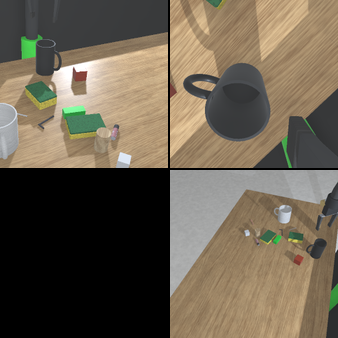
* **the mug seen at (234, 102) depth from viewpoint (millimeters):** 311
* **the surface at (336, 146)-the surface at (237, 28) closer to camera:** surface at (237, 28)
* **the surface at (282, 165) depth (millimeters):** 556
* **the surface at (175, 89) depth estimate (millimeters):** 311
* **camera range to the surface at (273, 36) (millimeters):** 294
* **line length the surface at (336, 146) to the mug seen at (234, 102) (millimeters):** 275
